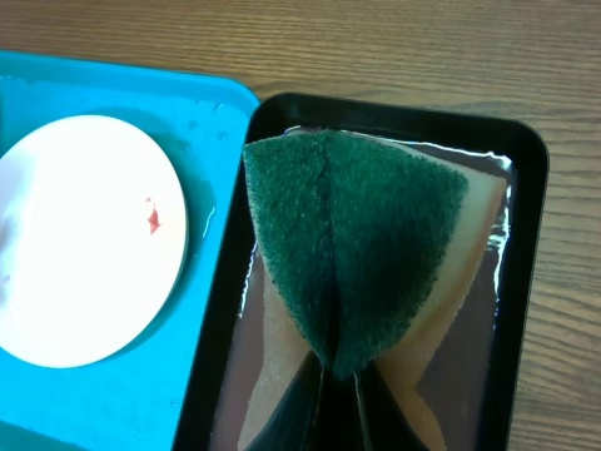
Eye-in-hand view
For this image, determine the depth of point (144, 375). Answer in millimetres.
305
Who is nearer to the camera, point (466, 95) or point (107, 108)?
point (466, 95)
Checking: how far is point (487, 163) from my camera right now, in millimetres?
264
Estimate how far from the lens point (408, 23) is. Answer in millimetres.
298
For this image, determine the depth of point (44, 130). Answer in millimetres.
342
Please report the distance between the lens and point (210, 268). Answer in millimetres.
304
